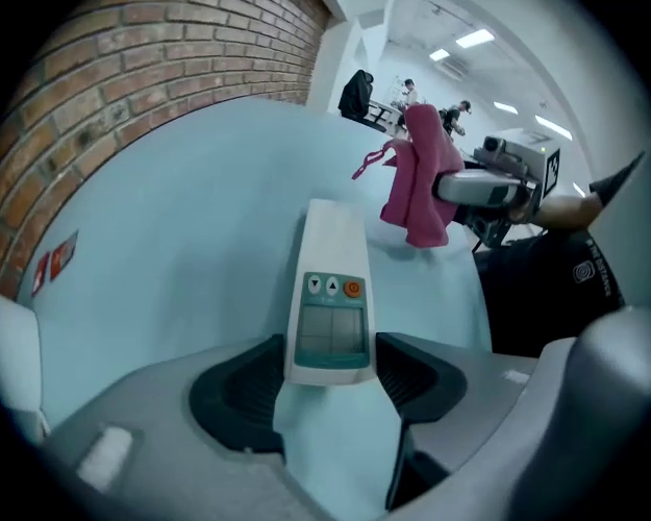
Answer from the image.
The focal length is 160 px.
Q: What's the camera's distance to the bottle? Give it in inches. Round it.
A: I can't tell, because I don't see any bottle.
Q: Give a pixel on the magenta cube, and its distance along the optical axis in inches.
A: I don't see the magenta cube anywhere in the frame.
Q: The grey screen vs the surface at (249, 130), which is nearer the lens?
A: the grey screen
